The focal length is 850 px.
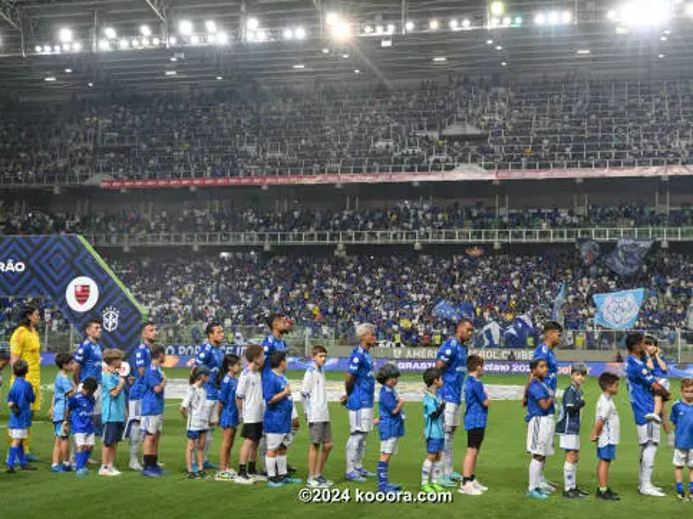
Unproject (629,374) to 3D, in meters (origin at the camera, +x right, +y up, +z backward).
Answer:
(3.84, -1.57, -11.38)

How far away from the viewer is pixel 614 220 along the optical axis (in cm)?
4635

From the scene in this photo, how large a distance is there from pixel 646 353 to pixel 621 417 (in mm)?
10045

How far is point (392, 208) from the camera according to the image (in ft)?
168

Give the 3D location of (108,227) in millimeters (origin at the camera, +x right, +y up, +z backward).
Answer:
(-14837, 2014, -53296)

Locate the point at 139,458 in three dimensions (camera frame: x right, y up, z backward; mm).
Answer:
(-3362, -3237, -13912)

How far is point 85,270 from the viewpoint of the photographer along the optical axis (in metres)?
18.9

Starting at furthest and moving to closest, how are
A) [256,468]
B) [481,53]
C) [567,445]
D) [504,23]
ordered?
[481,53] → [504,23] → [256,468] → [567,445]

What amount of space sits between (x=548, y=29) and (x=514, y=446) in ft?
109

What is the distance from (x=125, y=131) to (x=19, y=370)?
4545cm

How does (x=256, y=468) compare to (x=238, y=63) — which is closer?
(x=256, y=468)

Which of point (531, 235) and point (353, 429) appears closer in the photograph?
point (353, 429)

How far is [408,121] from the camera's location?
51.1 meters

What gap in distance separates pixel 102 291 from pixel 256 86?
39699 millimetres

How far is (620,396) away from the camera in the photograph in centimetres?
2585

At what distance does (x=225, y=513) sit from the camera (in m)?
9.53

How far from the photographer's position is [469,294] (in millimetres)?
44677

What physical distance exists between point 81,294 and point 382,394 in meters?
10.3

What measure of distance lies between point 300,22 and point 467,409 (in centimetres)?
3859

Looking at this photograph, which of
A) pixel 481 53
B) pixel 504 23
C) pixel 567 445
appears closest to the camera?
pixel 567 445

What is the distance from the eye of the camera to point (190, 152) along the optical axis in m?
52.6

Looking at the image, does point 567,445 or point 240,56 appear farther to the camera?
point 240,56

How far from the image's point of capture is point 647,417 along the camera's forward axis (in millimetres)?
10928
